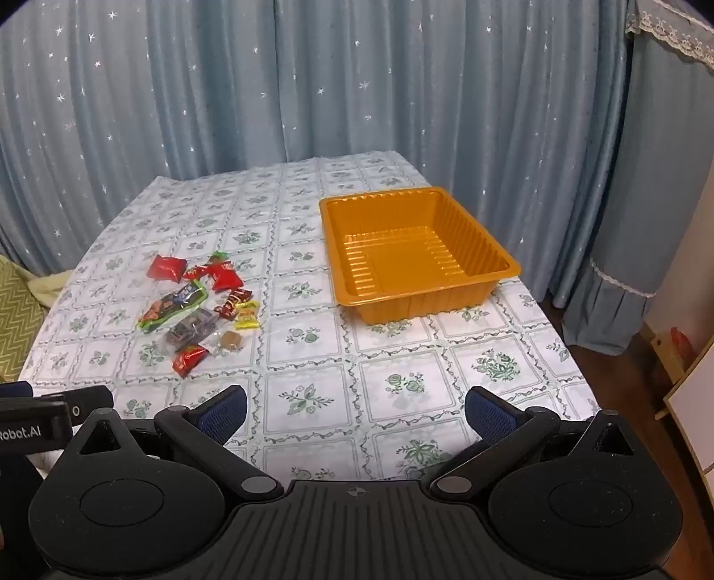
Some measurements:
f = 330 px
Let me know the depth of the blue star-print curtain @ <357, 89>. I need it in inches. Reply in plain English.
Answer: It's roughly 32.4 inches from the lens.
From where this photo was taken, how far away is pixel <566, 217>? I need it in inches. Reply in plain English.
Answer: Roughly 46.0 inches.
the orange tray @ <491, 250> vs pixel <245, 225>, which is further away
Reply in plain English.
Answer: The more distant is pixel <245, 225>.
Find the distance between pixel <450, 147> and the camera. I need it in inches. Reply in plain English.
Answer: It's about 40.1 inches away.
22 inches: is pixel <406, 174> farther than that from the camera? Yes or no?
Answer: Yes.
